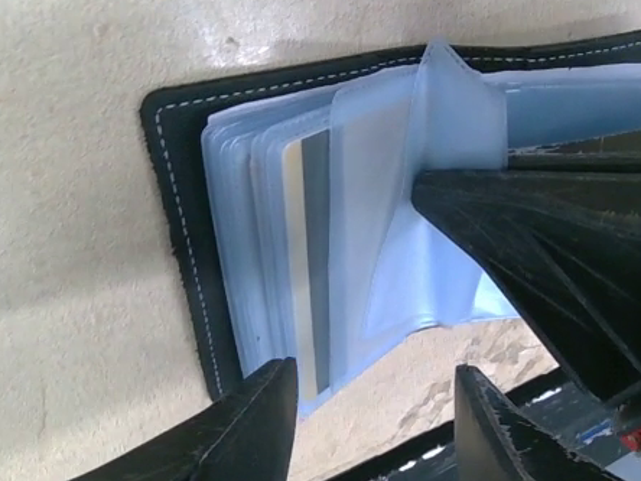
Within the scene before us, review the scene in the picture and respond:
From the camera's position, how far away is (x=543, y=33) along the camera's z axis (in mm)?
179

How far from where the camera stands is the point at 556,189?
0.14 meters

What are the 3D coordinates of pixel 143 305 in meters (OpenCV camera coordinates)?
(-0.046, 0.018, 0.172)

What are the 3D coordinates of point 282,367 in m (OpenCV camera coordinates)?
(-0.008, 0.027, 0.135)

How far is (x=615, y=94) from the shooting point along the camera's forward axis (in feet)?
0.56

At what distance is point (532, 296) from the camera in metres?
0.17

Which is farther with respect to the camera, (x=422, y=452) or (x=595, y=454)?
(x=595, y=454)

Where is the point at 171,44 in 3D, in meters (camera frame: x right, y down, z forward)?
(-0.031, -0.042, 0.139)

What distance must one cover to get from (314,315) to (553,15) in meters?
0.11

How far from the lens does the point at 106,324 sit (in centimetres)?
17.0

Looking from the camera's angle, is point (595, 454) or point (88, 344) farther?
point (595, 454)

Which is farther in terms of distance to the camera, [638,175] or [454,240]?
[454,240]

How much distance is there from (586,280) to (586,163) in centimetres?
2.8

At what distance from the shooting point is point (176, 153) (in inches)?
5.88

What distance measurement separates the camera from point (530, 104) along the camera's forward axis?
0.17 metres

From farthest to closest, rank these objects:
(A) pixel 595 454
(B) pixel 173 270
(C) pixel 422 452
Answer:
(A) pixel 595 454 > (C) pixel 422 452 > (B) pixel 173 270

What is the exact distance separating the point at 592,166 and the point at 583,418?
0.24 meters

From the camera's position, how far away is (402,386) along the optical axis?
245 millimetres

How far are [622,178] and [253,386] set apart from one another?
90 millimetres

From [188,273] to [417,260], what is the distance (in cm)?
6.8

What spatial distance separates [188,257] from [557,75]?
11.2 cm

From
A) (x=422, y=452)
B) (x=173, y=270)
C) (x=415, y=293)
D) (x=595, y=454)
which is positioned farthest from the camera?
(x=595, y=454)

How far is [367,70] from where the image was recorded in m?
0.16
